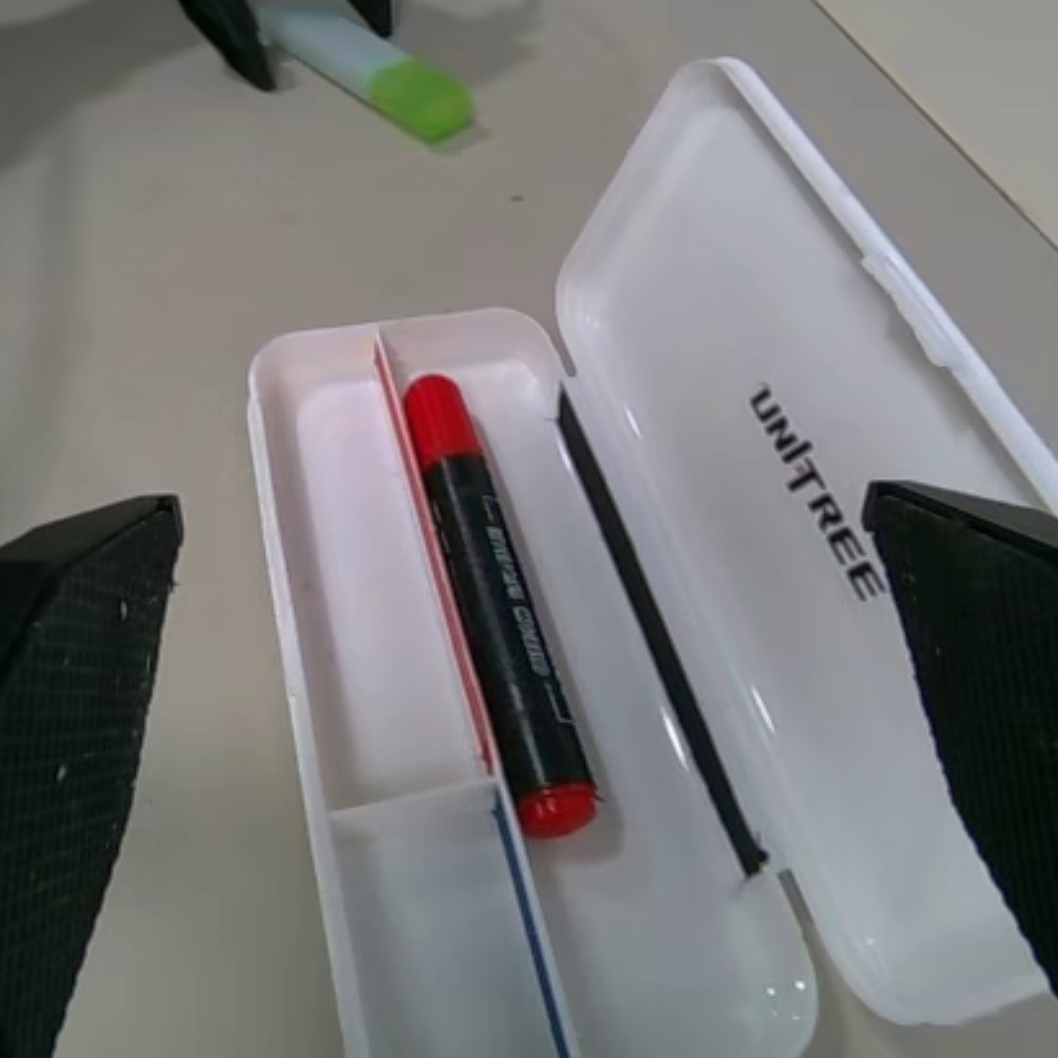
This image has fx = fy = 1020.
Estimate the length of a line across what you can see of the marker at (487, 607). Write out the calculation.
Actual span ≈ 1.7 cm
Edge pixels: (461, 616), (530, 594)
Span in the image = √((530 − 461)² + (616 − 594)²) = 72 px
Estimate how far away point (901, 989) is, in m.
0.18
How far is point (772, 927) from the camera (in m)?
0.20
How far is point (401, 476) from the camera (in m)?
0.28
